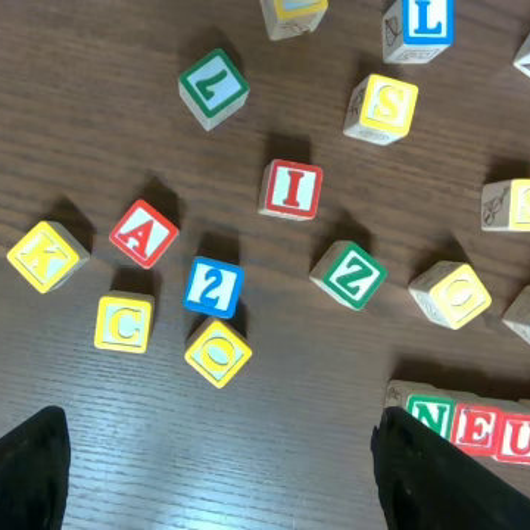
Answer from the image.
1. Is the yellow block at (220,351) too wide for a parallel gripper with a 6.1 centimetres stroke? Reply YES or NO.
NO.
2. Picture-wise, does getting the blue-framed block at (203,308) to the green-faced cube at (212,86) require moving it down or up?
Up.
3. which way does the yellow block at (220,351) move in the image to get to the green-faced cube at (212,86), up or down?
Up.
